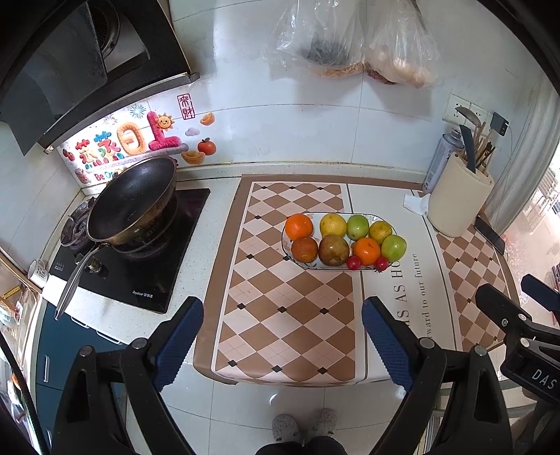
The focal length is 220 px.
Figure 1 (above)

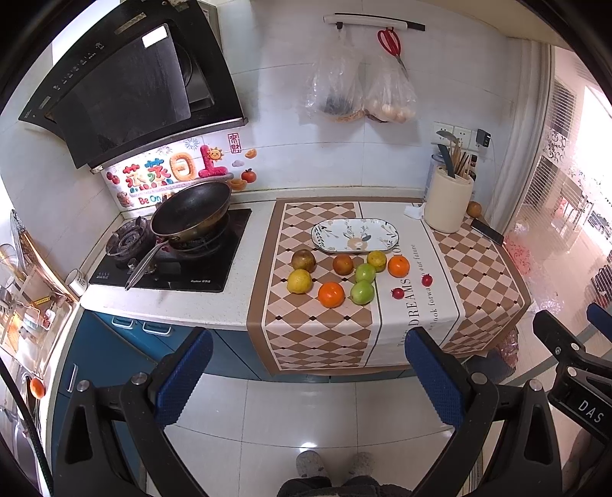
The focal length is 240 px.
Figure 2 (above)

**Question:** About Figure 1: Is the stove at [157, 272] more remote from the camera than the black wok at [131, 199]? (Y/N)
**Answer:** N

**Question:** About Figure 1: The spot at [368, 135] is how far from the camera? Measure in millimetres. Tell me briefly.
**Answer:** Close to 520 millimeters.

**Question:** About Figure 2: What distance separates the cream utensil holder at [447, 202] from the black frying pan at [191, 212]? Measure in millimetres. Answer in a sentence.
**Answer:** They're about 903 millimeters apart.

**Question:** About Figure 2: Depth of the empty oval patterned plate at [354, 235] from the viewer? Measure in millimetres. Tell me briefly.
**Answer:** Somewhere near 737 millimeters.

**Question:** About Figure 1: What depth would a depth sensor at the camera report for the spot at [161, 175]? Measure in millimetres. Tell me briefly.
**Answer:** Maybe 516 millimeters.

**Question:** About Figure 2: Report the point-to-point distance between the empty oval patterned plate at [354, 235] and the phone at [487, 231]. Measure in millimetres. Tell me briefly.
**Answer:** Close to 555 millimeters.

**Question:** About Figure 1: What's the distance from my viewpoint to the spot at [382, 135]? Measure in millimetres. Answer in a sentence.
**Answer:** The camera is 509 millimeters from the spot at [382, 135].

